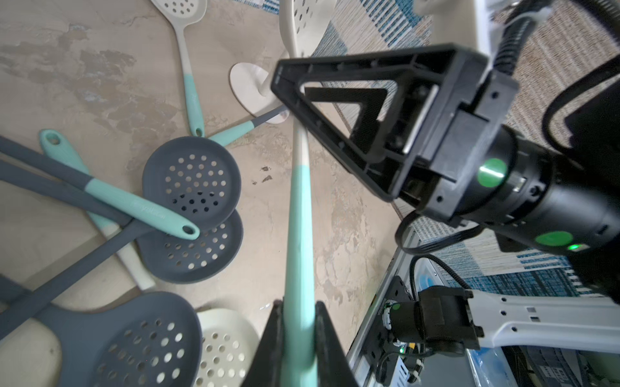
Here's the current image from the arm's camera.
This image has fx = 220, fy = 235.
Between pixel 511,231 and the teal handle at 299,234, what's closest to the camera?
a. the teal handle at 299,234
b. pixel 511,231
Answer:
a. the teal handle at 299,234
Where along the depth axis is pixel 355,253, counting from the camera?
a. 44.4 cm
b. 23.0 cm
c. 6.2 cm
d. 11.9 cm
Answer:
a. 44.4 cm
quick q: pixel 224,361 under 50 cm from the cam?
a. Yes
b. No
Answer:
a. Yes
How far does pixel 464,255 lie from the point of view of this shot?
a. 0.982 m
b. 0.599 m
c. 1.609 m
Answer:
b. 0.599 m
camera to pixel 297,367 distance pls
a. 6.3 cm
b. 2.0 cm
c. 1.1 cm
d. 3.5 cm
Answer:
a. 6.3 cm
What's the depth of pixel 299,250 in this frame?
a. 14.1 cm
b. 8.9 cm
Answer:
b. 8.9 cm
